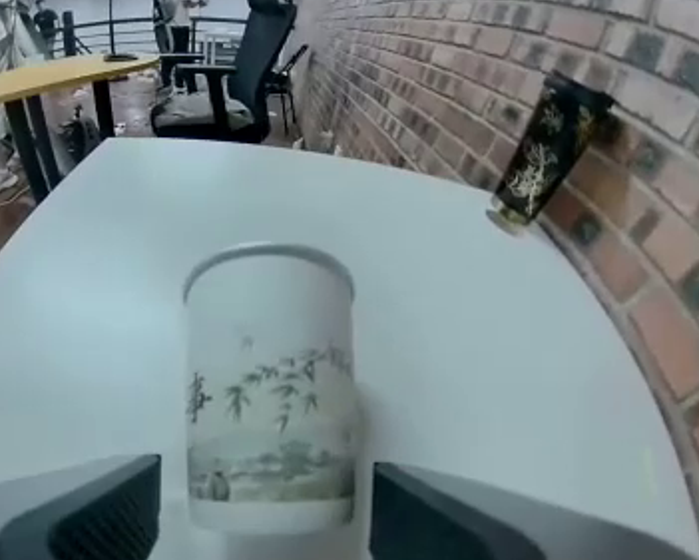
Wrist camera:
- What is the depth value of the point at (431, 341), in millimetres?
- It's about 207 millimetres away.
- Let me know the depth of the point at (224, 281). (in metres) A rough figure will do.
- Close to 0.10 metres.
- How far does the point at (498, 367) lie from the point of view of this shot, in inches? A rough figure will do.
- Approximately 8 inches.
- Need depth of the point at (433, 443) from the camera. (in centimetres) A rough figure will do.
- 15 centimetres.
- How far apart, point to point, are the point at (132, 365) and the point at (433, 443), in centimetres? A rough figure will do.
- It comes to 17 centimetres.
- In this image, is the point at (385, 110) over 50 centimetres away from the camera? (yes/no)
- Yes
